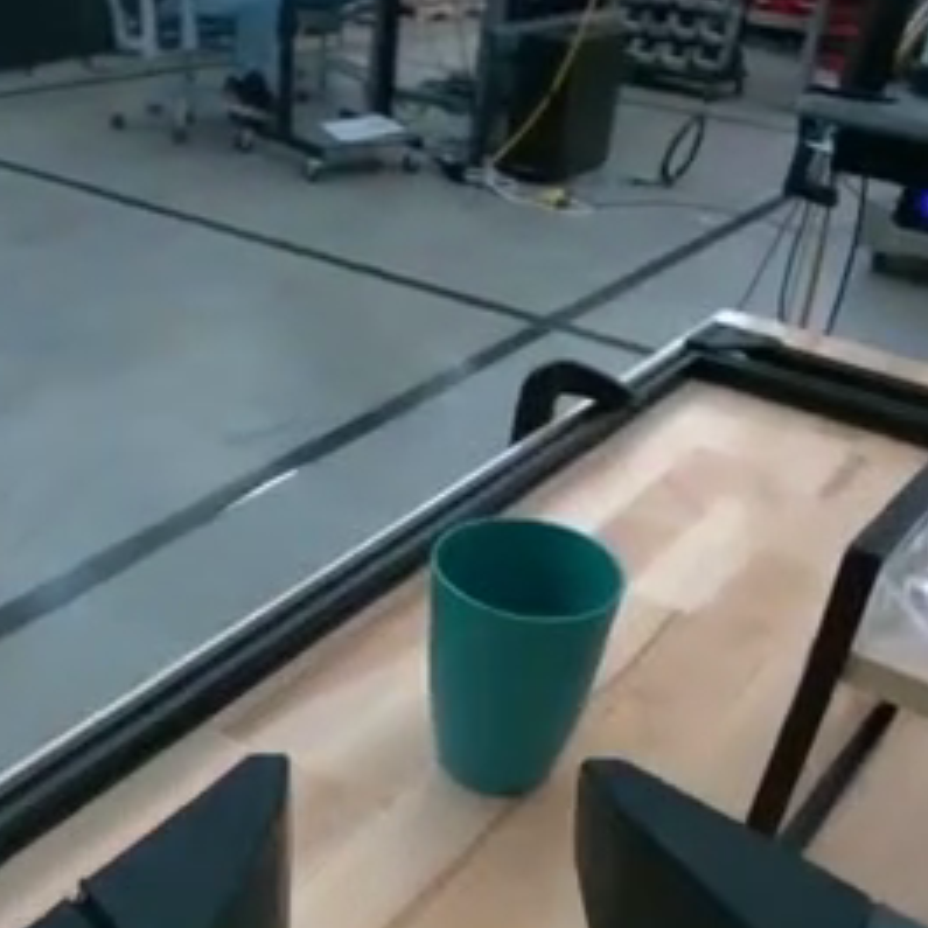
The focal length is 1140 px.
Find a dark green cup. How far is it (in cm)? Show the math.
Location: (523, 572)
Opposite edges: (527, 520), (527, 789)
Span in pixels = 789 − 520 = 269 px
Physical span ≈ 11.5 cm
Depth = focal length × physical span / span in pixels = 1140 × 11.5 / 269 = 48.7 cm
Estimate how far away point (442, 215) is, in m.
4.08
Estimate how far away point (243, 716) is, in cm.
52.6
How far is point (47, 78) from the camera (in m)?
5.60
